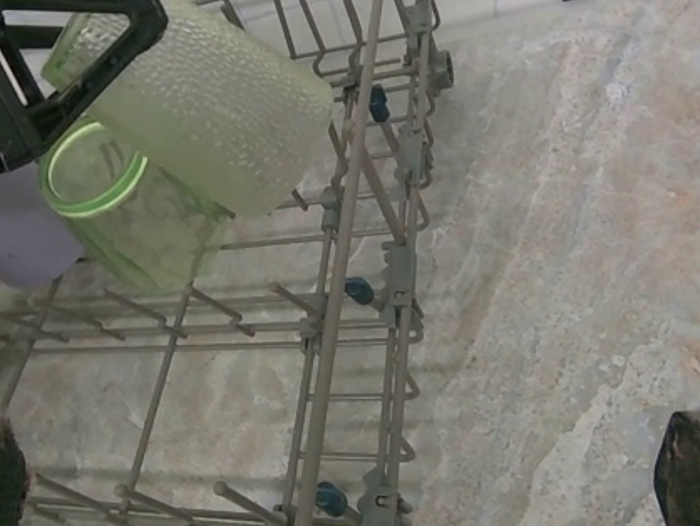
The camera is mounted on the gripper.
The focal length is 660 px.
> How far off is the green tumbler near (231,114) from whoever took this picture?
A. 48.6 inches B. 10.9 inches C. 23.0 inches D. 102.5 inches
B.
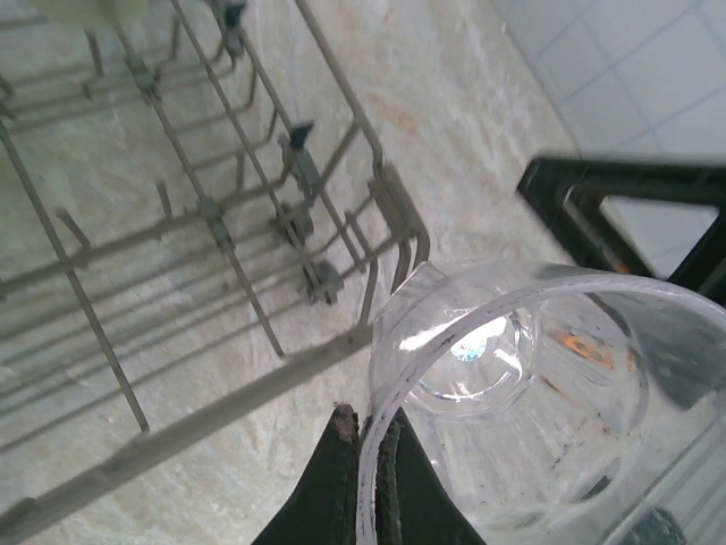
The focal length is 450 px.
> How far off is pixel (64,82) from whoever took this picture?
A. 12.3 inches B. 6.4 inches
A.
